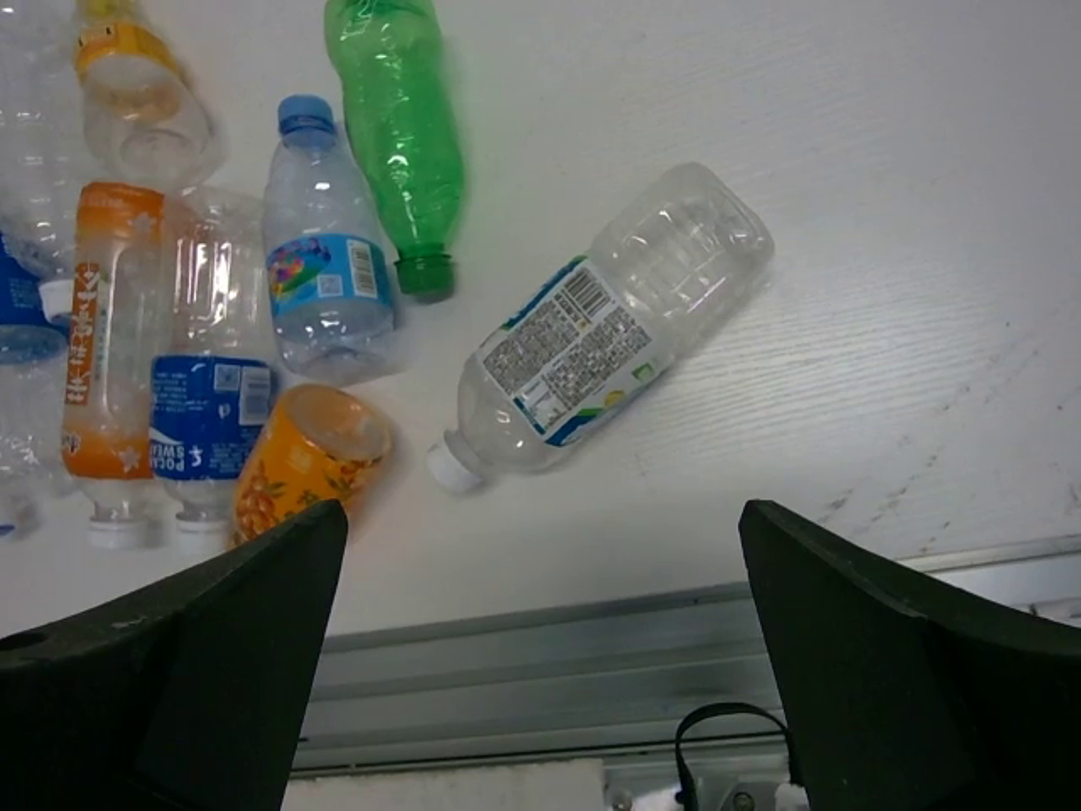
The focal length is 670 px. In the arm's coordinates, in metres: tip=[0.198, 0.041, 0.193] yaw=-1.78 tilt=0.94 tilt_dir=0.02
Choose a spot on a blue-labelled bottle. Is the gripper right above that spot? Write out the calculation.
Blue-labelled bottle: pixel (331, 303)
Where the gripper would land: (660, 476)
Error right in the image ≈ -0.155 m
Error up in the image ≈ 0.089 m
Image right, in the arm's axes = (cos(yaw), sin(yaw)) = (cos(-1.78), sin(-1.78)) = (-0.208, -0.978)
Image up, in the arm's axes = (-sin(yaw), cos(yaw)) = (0.978, -0.208)
Move = error right · image right + error up · image up = -0.155 · (-0.208, -0.978) + 0.089 · (0.978, -0.208) = (0.119, 0.133) m
Target = tip + move = (0.198, 0.041) + (0.119, 0.133) = (0.317, 0.174) m
Length of the move = √(0.119² + 0.133²) = 0.178 m
Lined up (within 0.02 m)? 0.178 ≥ 0.02, so no
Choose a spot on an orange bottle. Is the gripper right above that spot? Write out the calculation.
Orange bottle: pixel (122, 304)
Where the gripper would land: (660, 476)
Error right in the image ≈ -0.306 m
Error up in the image ≈ 0.101 m
Image right, in the arm's axes = (cos(yaw), sin(yaw)) = (cos(-1.78), sin(-1.78)) = (-0.208, -0.978)
Image up, in the arm's axes = (-sin(yaw), cos(yaw)) = (0.978, -0.208)
Move = error right · image right + error up · image up = -0.306 · (-0.208, -0.978) + 0.101 · (0.978, -0.208) = (0.162, 0.278) m
Target = tip + move = (0.198, 0.041) + (0.162, 0.278) = (0.360, 0.319) m
Length of the move = √(0.162² + 0.278²) = 0.322 m
Lined up (within 0.02 m)? 0.322 ≥ 0.02, so no
